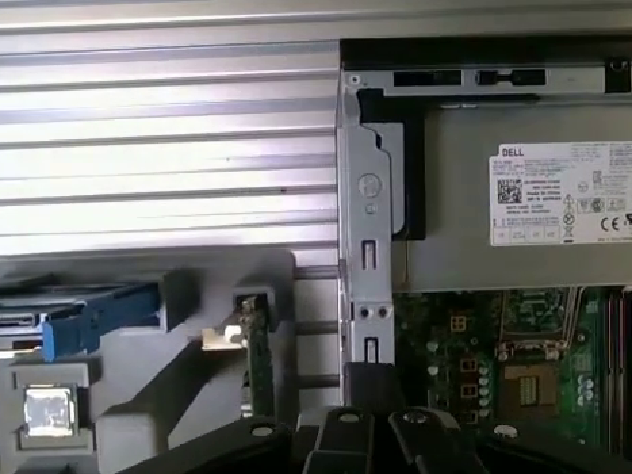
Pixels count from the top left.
Point <290, 209> has a depth from the camera of 38 cm.
Looking through the camera, point <248, 174> is about 38 cm away.
From where the picture was taken, point <7, 331> is about 23 cm away.
Of point <303, 329> and point <502, 126>, the one in front from the camera's view is point <502, 126>.
The camera sees point <237, 364> at a depth of 38 cm.
